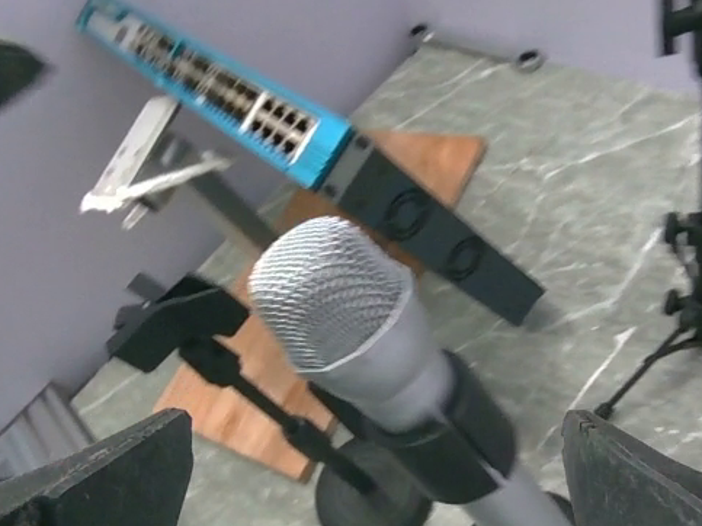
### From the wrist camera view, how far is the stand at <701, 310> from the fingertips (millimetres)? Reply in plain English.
About 398 mm straight-line.

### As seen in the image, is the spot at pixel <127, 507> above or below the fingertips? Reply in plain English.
The spot at pixel <127, 507> appears below the fingertips in the image.

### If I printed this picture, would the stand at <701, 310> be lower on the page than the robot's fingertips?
No.

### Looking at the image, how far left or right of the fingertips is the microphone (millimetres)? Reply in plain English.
13 mm left, approximately.

